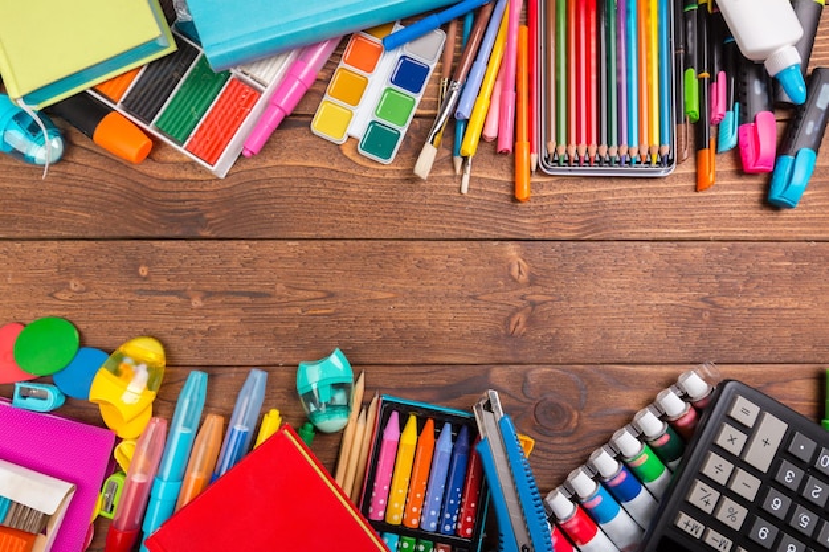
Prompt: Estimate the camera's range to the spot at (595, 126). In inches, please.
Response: 26.7

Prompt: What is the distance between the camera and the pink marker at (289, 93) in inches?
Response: 26.2

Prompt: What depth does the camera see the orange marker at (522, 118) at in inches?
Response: 26.6

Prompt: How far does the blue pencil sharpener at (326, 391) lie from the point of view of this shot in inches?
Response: 25.8

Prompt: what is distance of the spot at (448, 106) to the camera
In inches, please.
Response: 26.3

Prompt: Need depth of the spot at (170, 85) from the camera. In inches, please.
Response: 26.2

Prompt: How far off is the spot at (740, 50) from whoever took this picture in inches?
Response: 26.6

